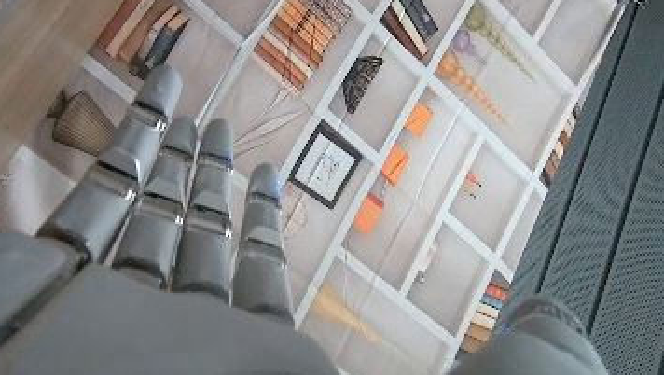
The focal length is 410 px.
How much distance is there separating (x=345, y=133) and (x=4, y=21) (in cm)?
53.1

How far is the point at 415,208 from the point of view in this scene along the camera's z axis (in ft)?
2.626

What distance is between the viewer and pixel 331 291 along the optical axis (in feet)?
2.336

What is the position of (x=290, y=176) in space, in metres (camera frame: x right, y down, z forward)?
(-0.073, -0.017, 0.680)

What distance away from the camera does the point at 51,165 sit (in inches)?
19.56

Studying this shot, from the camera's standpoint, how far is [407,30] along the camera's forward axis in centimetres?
80.8

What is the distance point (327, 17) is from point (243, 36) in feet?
0.514

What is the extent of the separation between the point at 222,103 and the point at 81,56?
21.1 cm

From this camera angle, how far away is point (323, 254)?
0.707 metres

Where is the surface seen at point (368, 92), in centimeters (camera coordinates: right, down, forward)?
(5.6, -15.4, 76.2)

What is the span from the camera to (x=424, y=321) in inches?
31.72

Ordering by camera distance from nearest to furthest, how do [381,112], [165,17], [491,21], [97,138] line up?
[97,138]
[165,17]
[381,112]
[491,21]

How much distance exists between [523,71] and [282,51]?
52.3 centimetres

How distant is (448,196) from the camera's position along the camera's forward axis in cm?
83.9

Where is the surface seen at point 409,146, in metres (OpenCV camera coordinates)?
(0.130, -0.068, 0.799)

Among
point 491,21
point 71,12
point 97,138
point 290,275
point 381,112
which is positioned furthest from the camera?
point 491,21

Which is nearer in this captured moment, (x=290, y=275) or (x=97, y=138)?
(x=97, y=138)

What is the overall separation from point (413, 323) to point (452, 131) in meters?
0.337

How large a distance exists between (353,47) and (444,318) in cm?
48.5

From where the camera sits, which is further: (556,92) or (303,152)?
(556,92)

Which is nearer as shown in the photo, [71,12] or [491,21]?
[71,12]

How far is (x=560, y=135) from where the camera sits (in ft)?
3.251

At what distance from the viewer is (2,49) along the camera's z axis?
11.91 inches
